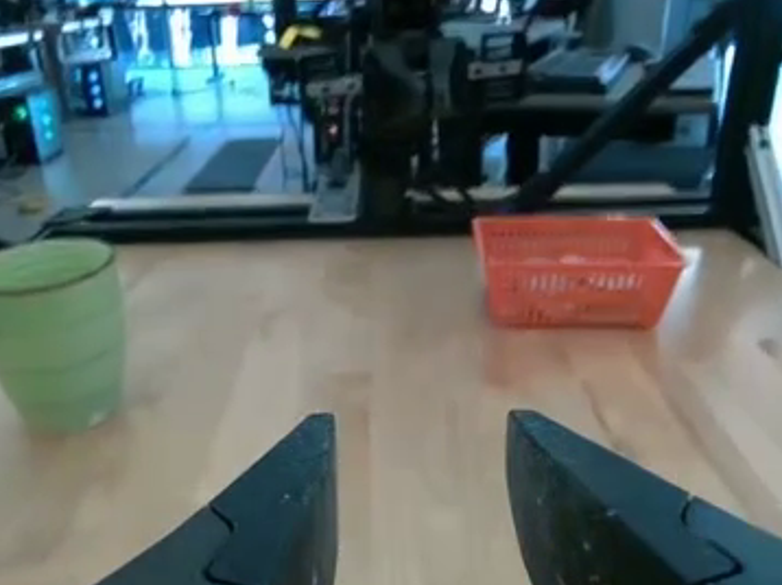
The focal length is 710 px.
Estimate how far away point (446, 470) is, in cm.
39.4
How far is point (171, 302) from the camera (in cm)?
62.3
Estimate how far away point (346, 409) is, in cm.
45.5
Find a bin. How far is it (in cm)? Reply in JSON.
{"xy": [582, 269], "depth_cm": 52.1}
